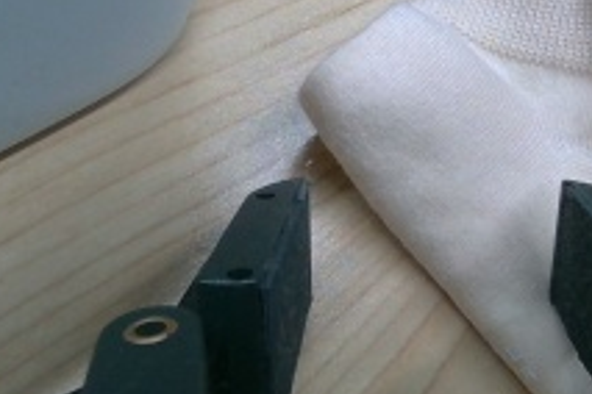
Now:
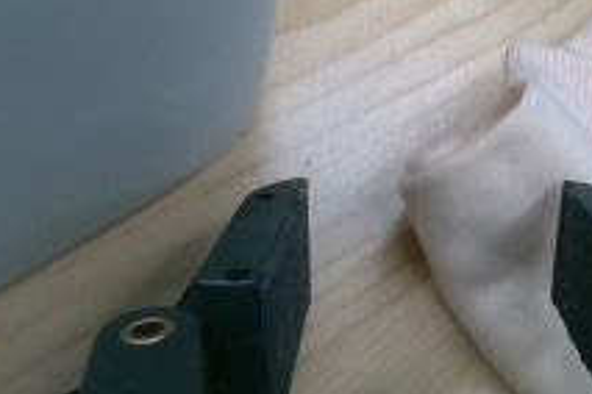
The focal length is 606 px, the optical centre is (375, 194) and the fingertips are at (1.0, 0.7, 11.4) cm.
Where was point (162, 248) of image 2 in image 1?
[95, 157]
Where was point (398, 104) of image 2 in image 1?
[327, 26]
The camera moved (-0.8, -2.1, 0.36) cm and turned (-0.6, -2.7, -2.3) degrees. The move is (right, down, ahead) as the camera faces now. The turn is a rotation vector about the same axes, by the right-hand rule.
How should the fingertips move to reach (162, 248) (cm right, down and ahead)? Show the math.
Same point in image 1: (95, 157)
Lens distortion: small
With the camera's turn undone = (95, 157) rotated by (0.6, 2.7, 2.3) degrees = (131, 141)
Disparity in y = 141 − 248 = -107 px
Pixels from centre = 141 − 194 = -53 px
Depth = (focal length × move down − pixels from centre × move ahead) ÷ disparity = (606 × (-2.1) − (-53) × 0.36) ÷ (-107) = (-1272.6 − (-19.08)) ÷ (-107) = -1253.52 ÷ (-107) = 11.7 cm
Right of the camera = (x − centre x) × depth ÷ focal length = (162 − 375) × 11.7 ÷ 606 = -4.1 cm
Down from the camera = (y − centre y) × depth ÷ focal length = (248 − 194) × 11.7 ÷ 606 = 1.0 cm
From the fingertips = (right, down, depth) − fingertips = (-4.1, 1.0, 11.7) − (1.0, 0.7, 11.4) = (-5.1, 0.3, 0.3) cm
Between the fingers? no
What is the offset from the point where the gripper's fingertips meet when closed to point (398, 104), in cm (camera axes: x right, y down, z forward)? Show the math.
Same point in image 1: (327, 26)
Lens distortion: small
With the camera's turn undone = (327, 26) rotated by (0.6, 2.7, 2.3) degrees = (362, 18)
Disparity in y = 18 − 104 = -86 px
Pixels from centre = 18 − 194 = -176 px
Depth = (focal length × move down − pixels from centre × move ahead) ÷ disparity = (606 × (-2.1) − (-176) × 0.36) ÷ (-86) = (-1272.6 − (-63.36)) ÷ (-86) = -1209.24 ÷ (-86) = 14.1 cm
Right of the camera = (x − centre x) × depth ÷ focal length = (398 − 375) × 14.1 ÷ 606 = 0.5 cm
Down from the camera = (y − centre y) × depth ÷ focal length = (104 − 194) × 14.1 ÷ 606 = -2.1 cm
From the fingertips = (right, down, depth) − fingertips = (0.5, -2.1, 14.1) − (1.0, 0.7, 11.4) = (-0.5, -2.8, 2.7) cm
Between the fingers? no
